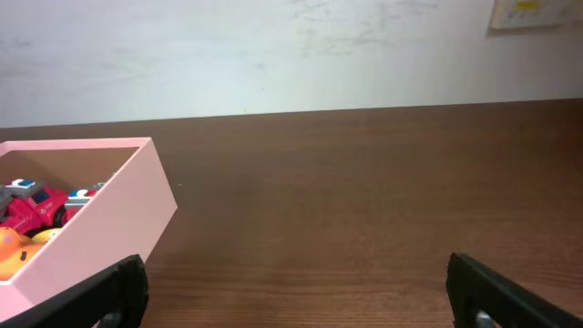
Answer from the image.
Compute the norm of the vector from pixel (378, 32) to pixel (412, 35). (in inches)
About 2.5 inches.
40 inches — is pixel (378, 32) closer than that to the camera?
Yes.
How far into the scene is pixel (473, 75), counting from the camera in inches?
About 22.7 inches.
